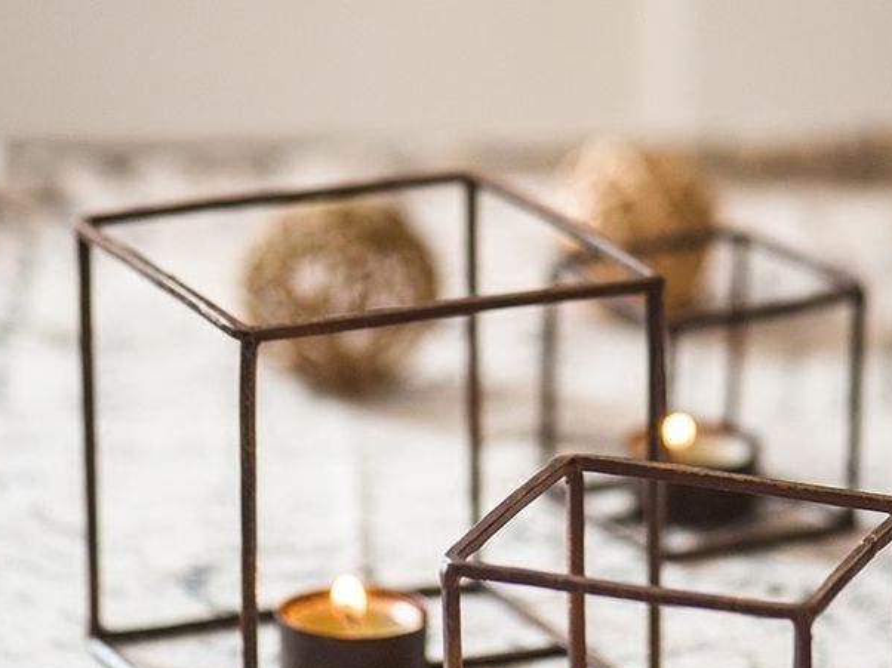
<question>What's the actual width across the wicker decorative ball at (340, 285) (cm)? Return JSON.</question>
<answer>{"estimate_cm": 6.9}</answer>
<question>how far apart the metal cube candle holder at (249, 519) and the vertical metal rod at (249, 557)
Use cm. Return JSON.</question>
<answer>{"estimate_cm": 1.0}</answer>
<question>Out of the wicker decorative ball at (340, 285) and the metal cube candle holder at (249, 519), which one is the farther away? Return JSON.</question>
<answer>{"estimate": "wicker decorative ball"}</answer>
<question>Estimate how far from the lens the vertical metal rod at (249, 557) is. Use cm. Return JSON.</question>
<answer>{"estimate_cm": 83.4}</answer>
